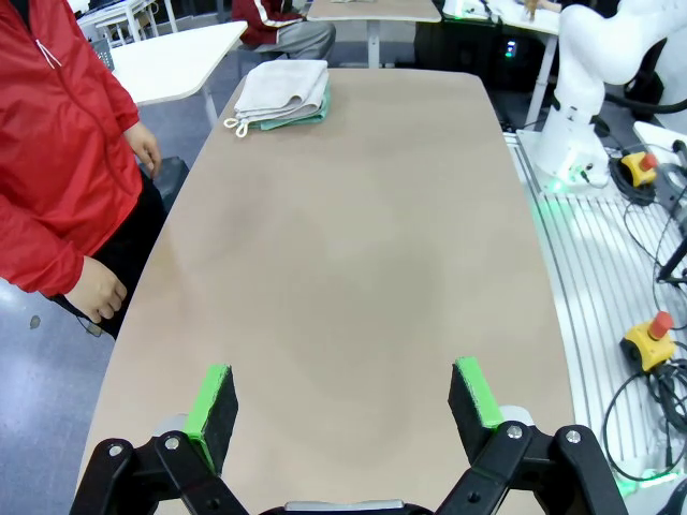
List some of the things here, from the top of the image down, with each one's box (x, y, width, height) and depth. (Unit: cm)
- white table: [487, 0, 73, 126]; 138.5 cm
- white table: [112, 21, 135, 105]; 103.8 cm
- green folded towel: [258, 83, 73, 48]; 75.6 cm
- black chair: [154, 157, 35, 55]; 143.2 cm

